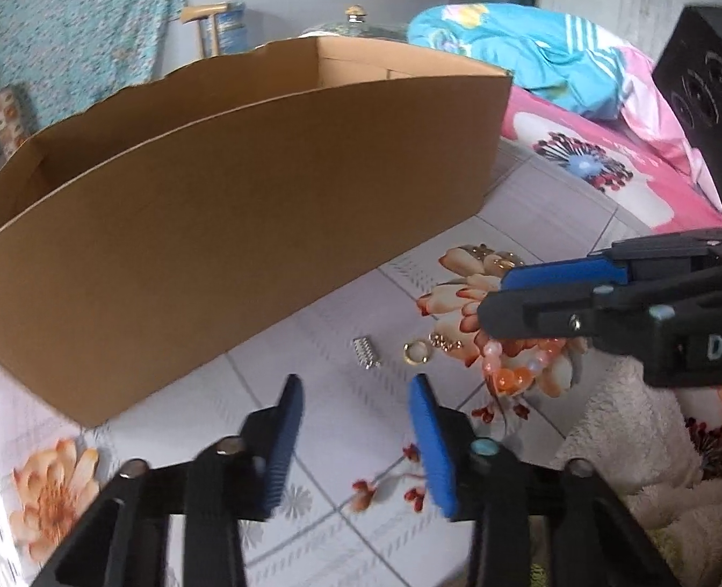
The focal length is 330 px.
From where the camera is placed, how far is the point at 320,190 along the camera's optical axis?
0.127 metres

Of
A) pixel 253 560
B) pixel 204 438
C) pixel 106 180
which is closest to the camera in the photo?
pixel 106 180

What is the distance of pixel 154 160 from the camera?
0.076 m

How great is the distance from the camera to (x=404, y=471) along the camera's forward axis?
12.2 centimetres

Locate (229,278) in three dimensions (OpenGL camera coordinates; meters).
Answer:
(-0.053, 0.006, -0.127)

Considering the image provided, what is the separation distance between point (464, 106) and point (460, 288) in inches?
4.08

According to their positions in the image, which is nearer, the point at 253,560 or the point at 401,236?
the point at 253,560

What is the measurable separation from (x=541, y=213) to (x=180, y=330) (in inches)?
10.26

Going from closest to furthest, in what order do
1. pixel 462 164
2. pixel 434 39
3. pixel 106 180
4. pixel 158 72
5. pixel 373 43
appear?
pixel 106 180 → pixel 462 164 → pixel 373 43 → pixel 434 39 → pixel 158 72

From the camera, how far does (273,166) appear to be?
0.105m

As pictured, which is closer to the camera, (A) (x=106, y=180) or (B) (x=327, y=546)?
(A) (x=106, y=180)

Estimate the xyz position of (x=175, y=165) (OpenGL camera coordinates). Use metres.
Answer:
(-0.054, 0.038, -0.081)

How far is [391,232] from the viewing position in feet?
0.593

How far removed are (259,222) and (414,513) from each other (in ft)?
0.424

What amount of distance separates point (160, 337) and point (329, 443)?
0.085 metres

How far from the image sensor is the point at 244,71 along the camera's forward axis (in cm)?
24.4

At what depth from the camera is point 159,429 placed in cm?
12.6

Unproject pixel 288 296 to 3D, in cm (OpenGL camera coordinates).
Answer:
(-3.6, -0.2, -16.1)

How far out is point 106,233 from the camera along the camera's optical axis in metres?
0.078

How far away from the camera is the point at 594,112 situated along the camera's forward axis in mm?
455

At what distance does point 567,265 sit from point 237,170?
132 mm

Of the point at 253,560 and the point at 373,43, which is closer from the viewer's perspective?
the point at 253,560

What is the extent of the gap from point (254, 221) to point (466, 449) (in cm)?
10.3
